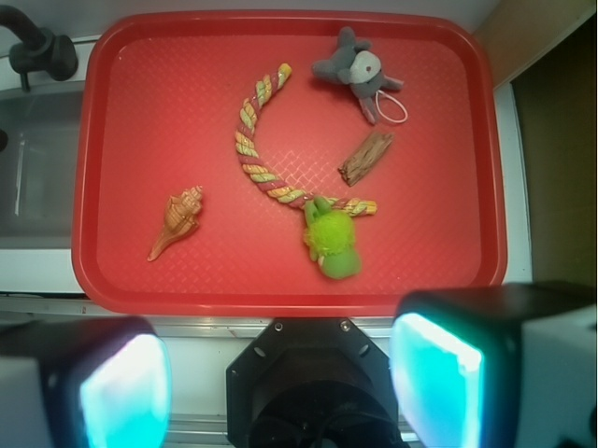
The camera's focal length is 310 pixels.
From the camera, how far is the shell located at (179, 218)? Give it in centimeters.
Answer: It's roughly 27 cm from the lens.
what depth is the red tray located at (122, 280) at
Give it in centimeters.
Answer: 28 cm or so.
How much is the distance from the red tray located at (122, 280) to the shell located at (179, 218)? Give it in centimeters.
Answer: My estimate is 8 cm.
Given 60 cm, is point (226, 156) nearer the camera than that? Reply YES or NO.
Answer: YES
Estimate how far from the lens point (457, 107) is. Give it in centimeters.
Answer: Depth: 31 cm.
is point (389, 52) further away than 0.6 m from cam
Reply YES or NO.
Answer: NO
